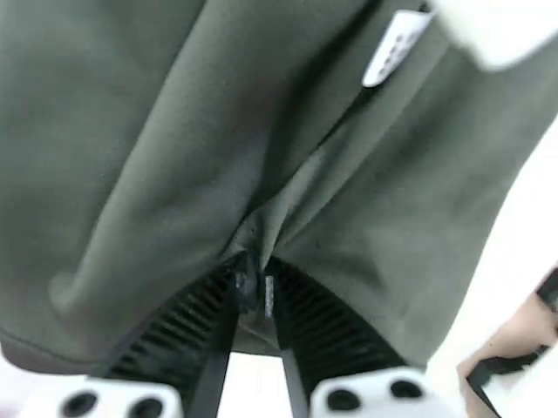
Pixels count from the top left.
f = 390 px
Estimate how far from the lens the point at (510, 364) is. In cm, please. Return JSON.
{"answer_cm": 18.3}

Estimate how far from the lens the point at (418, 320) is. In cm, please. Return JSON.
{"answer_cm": 15.8}

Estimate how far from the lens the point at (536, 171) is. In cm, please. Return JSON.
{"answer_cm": 13.8}

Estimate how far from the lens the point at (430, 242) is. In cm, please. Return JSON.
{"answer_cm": 14.4}

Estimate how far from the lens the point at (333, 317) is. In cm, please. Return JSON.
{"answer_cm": 9.7}

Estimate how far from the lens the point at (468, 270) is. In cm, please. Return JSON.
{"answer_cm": 15.4}

